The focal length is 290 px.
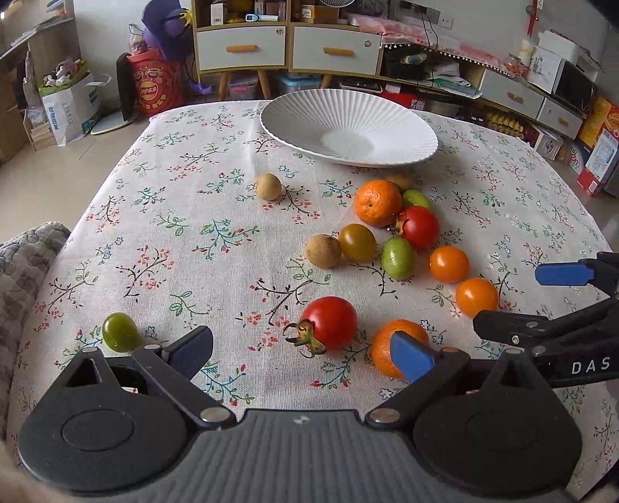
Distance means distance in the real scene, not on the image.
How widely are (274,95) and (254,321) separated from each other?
128.5 centimetres

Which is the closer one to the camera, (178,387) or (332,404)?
(178,387)

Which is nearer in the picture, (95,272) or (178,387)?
(178,387)

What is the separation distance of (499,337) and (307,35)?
3.951 ft

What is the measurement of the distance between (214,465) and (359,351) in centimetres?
15.1

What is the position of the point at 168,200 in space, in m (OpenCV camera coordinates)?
(-0.133, -0.065, 0.266)

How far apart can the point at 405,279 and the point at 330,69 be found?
3.738 ft

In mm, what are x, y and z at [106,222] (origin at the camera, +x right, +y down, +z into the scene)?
(-199, -43, 245)

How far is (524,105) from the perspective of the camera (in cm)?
101.2

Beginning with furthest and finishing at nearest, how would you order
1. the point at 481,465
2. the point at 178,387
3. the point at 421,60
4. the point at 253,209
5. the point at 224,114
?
the point at 421,60
the point at 224,114
the point at 253,209
the point at 178,387
the point at 481,465

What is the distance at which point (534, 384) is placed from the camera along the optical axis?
0.062 metres

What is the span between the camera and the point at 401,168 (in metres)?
0.310

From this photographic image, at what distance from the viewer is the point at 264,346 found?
0.597ft

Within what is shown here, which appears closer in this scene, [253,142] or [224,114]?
[253,142]

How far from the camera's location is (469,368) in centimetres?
8.1

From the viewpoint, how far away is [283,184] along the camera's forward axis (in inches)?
11.22

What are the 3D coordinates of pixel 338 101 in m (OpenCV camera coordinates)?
(0.053, -0.231, 0.359)

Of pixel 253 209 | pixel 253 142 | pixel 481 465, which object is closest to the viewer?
pixel 481 465

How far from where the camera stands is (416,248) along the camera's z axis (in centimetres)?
22.8

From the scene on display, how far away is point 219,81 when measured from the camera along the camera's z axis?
105.0 centimetres

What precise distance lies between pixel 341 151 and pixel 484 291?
22.3cm

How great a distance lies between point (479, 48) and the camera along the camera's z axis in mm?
913

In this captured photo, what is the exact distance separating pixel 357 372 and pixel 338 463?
0.443 feet
